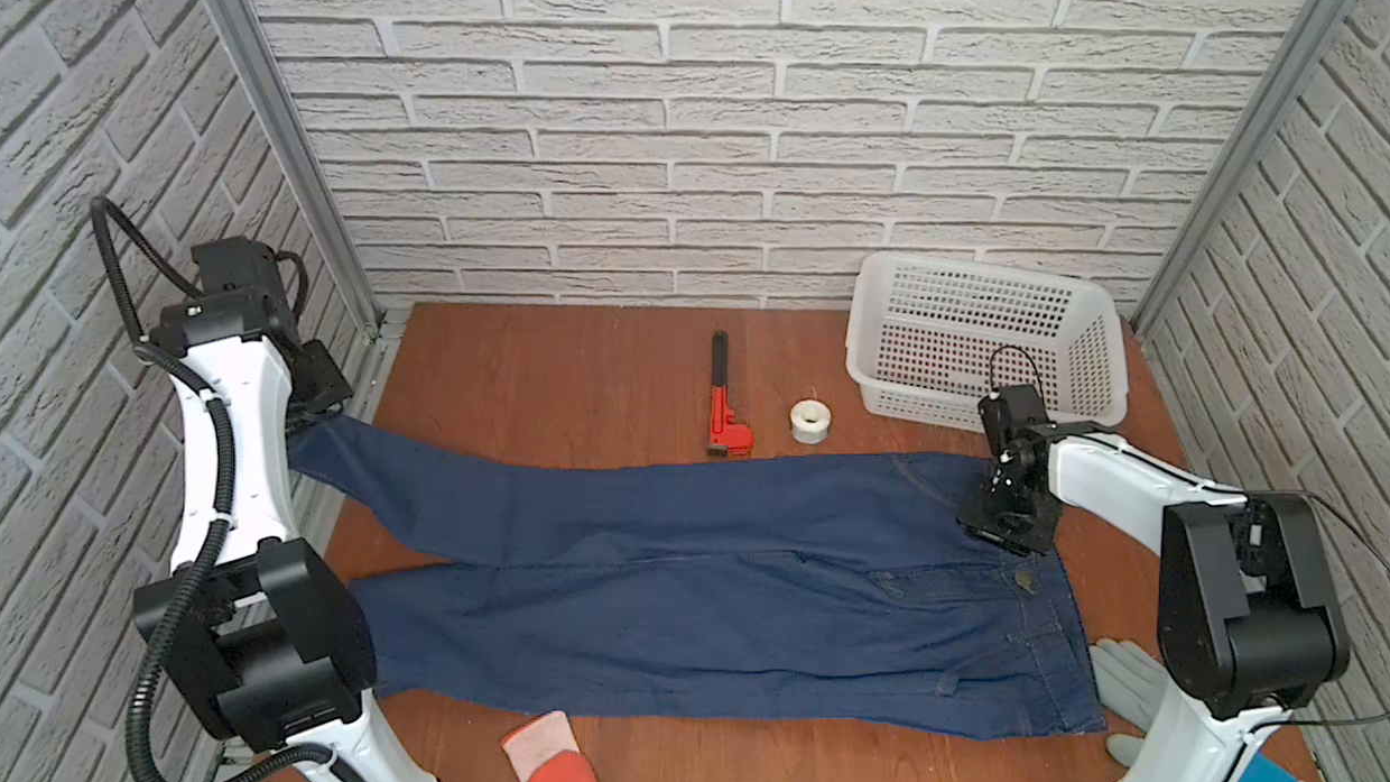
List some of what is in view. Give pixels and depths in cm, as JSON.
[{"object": "white tape roll", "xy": [812, 422], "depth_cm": 110.0}]
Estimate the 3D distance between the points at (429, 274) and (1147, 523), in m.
1.013
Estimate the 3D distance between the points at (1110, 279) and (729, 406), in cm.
62.8
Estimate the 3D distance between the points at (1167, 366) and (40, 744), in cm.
140.9
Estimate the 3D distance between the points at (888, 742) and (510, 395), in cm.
66.6
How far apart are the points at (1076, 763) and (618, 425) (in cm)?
67.4
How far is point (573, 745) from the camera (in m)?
0.839
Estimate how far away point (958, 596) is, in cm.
93.4
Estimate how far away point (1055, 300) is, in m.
1.181
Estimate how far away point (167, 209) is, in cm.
80.6
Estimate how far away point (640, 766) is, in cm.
83.0
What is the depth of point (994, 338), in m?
1.228
